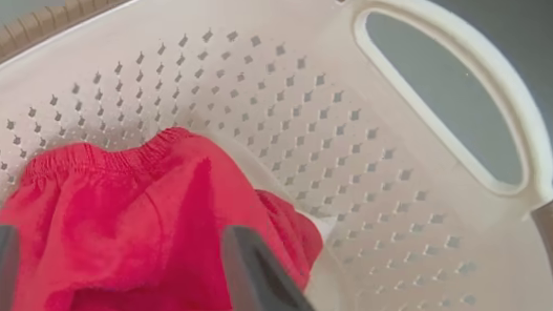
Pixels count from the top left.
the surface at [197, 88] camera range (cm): 30.3
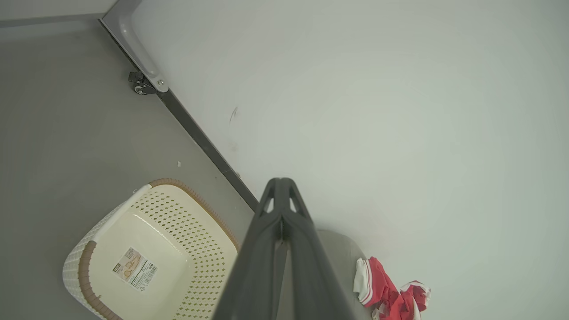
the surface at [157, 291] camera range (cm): 45.2
